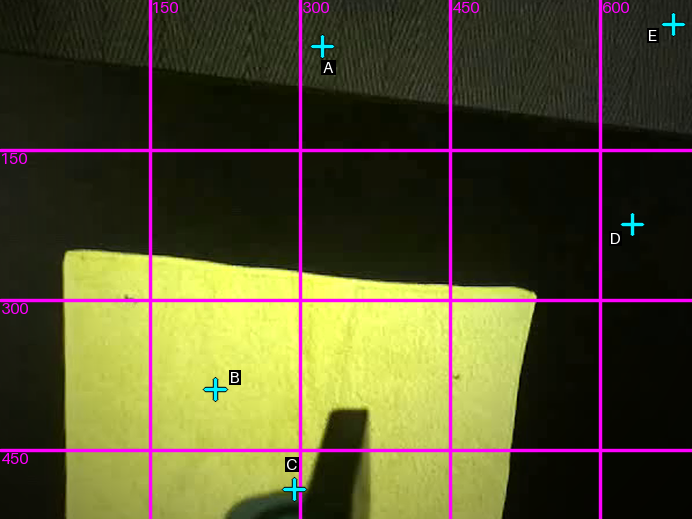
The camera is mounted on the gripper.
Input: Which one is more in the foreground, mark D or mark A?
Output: mark D
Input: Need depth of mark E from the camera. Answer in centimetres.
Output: about 139.8 centimeters
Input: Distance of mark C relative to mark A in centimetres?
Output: about 84.0 centimeters
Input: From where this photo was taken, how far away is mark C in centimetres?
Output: about 70.4 centimeters
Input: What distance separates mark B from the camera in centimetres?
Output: about 67.6 centimeters
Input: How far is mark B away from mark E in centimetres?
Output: about 108.8 centimeters
